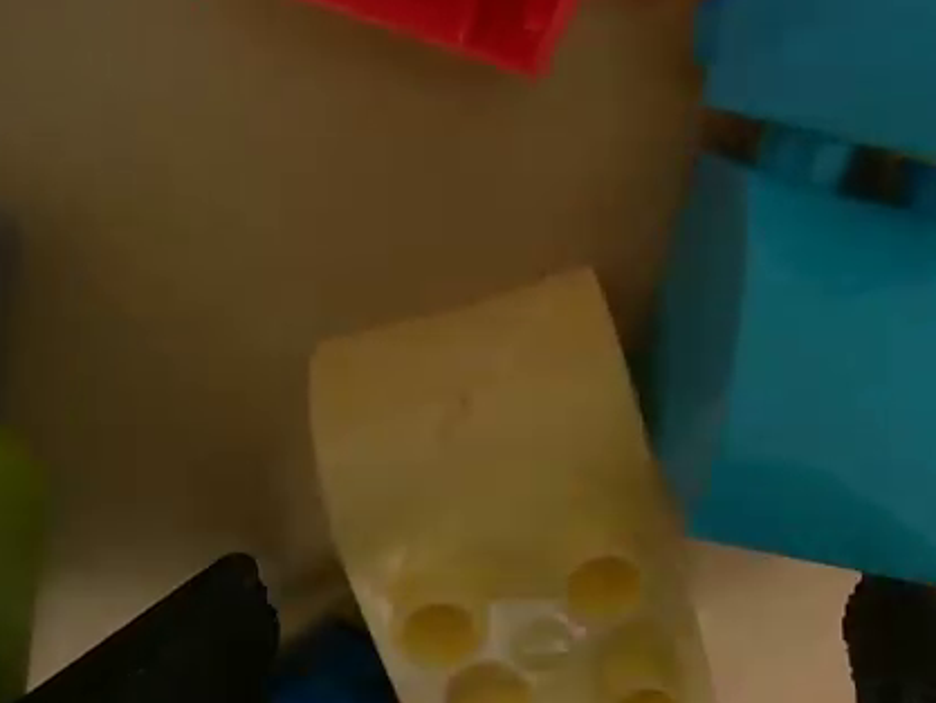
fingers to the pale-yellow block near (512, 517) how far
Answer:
0.016 m
